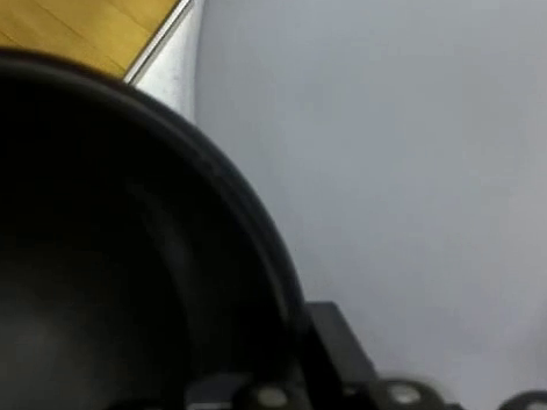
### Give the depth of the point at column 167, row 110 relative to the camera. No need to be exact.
Roughly 6 inches.

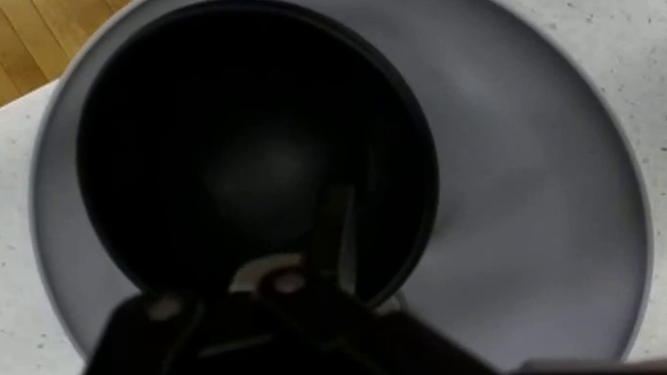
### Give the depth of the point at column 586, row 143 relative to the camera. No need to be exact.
Roughly 11 inches.

